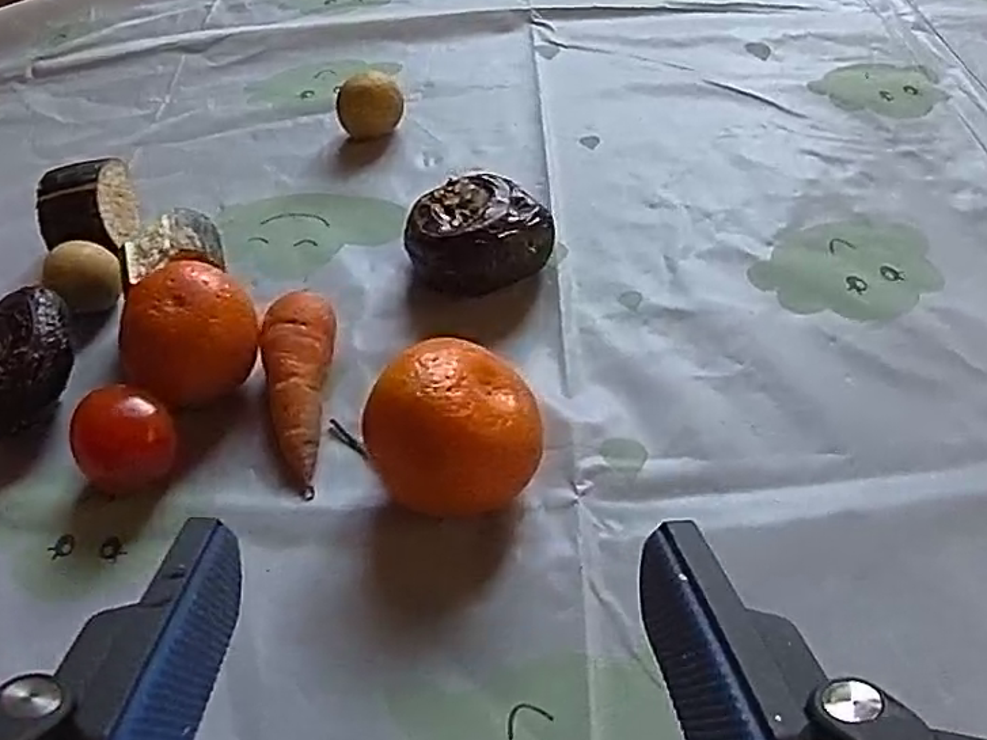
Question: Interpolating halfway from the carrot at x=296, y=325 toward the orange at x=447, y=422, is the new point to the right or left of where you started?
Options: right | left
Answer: right

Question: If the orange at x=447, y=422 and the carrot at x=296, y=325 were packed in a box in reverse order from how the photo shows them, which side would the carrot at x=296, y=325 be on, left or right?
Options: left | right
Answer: right

